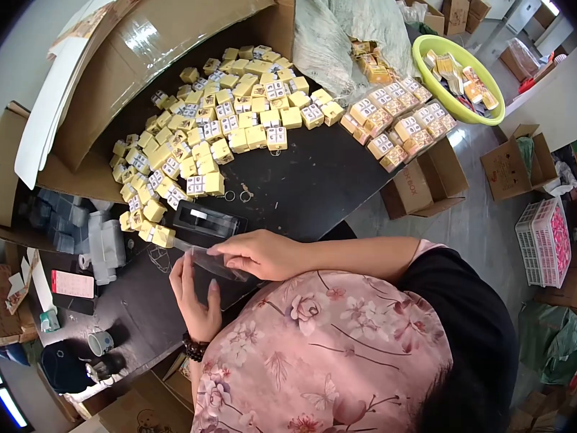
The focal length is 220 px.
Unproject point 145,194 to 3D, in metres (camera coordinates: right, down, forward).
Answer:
(-0.357, -0.056, 0.466)

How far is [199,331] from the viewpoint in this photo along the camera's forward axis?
292 millimetres

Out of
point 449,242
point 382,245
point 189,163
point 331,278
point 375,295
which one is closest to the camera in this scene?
point 375,295

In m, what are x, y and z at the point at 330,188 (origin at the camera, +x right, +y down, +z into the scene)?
(0.093, -0.062, 0.485)

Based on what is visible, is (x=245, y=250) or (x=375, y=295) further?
(x=245, y=250)

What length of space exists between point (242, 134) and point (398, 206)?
82.7 cm

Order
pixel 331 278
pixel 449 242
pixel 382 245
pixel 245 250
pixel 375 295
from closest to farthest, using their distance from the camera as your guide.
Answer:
1. pixel 375 295
2. pixel 331 278
3. pixel 245 250
4. pixel 382 245
5. pixel 449 242

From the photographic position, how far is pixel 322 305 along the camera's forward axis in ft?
0.728

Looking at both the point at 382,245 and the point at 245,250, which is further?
the point at 382,245

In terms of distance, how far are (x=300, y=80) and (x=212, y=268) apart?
483 millimetres

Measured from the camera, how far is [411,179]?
0.856m

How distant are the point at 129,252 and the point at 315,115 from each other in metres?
0.603

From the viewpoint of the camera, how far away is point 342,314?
0.207 metres

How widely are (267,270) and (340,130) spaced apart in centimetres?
38.7

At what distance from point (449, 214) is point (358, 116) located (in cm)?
101.0

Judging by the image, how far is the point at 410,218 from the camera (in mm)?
1015

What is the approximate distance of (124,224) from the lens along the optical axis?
460 mm

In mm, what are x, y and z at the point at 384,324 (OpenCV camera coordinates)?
(90, 102, 177)

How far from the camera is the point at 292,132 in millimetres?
509

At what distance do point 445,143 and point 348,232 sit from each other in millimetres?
766

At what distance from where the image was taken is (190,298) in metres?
0.296

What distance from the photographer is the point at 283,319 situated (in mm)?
234

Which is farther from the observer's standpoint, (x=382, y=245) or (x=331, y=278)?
(x=382, y=245)
